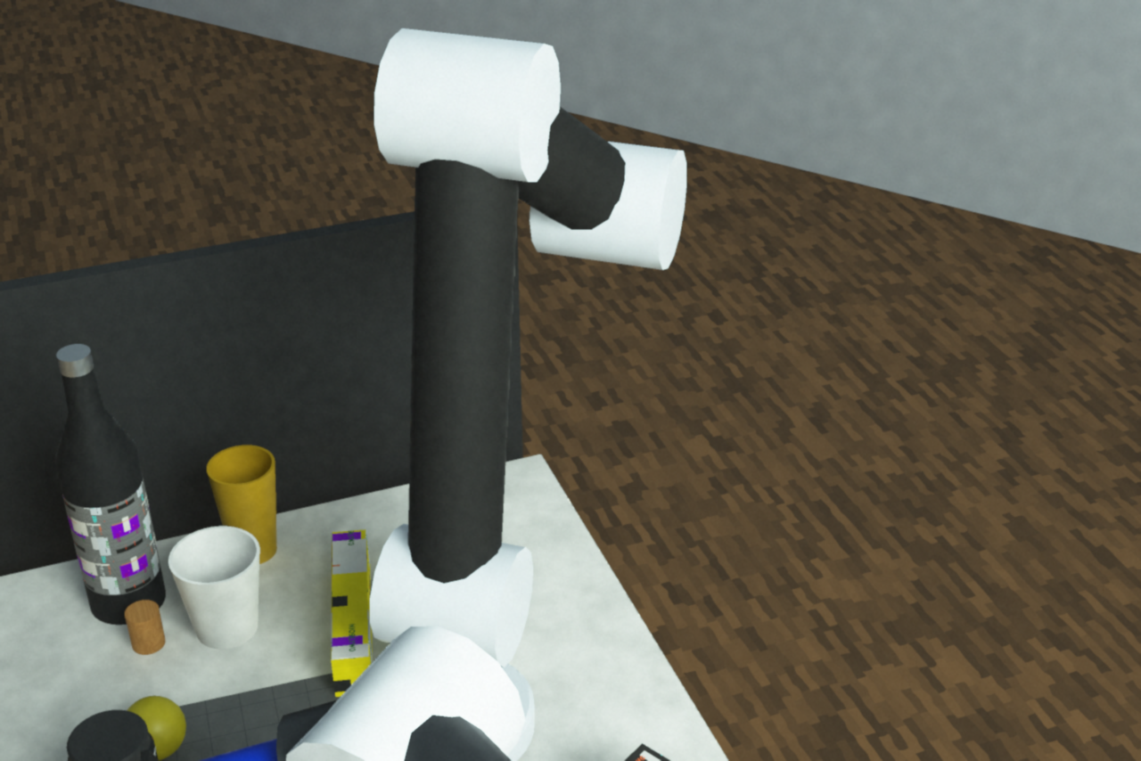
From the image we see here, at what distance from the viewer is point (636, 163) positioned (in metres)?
1.237

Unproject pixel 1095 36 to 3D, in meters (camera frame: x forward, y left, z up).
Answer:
(3.379, -1.196, 0.784)

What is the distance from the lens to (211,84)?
174.78 inches

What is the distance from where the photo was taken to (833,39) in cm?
372.5

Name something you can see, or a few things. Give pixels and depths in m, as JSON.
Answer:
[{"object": "cylinder", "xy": [144, 627], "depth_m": 1.439}, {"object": "box", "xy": [350, 608], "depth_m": 1.436}]

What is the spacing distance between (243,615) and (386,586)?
0.265 m

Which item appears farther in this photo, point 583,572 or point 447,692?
point 583,572

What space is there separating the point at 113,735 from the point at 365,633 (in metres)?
0.282

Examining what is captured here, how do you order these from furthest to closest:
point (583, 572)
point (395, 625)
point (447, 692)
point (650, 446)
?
point (650, 446) > point (583, 572) > point (395, 625) > point (447, 692)

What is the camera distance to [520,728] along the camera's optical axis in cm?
94.1

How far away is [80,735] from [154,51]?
382.6 centimetres

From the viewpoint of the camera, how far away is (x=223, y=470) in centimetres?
155.0

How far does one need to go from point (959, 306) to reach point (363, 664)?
90.24 inches

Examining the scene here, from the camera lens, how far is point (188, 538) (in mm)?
1458

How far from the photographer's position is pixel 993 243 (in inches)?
142.10

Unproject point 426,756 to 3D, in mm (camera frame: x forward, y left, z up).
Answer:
(851, 82, -215)

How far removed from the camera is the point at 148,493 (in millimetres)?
1684
